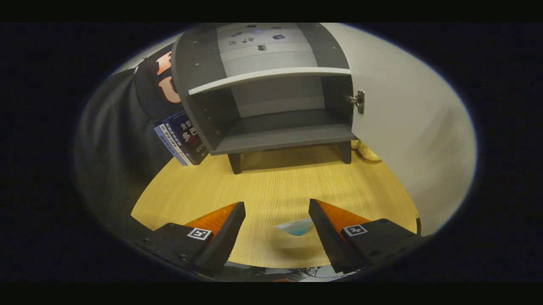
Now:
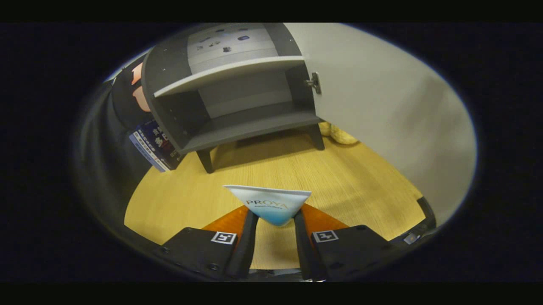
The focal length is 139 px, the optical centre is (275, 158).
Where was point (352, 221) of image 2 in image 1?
hidden
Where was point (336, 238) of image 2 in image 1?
on the gripper
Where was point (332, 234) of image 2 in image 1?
on the gripper
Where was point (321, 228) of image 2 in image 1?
on the gripper
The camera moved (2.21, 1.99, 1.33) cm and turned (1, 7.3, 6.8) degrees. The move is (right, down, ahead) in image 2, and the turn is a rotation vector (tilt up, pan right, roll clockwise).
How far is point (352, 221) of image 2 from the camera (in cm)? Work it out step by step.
Same point in image 1: hidden, so can't triangulate
Estimated depth ≈ 14.4 cm
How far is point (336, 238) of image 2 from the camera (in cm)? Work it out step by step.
Same point in image 1: it moves with the camera, so can't triangulate
Estimated depth ≈ 6.4 cm
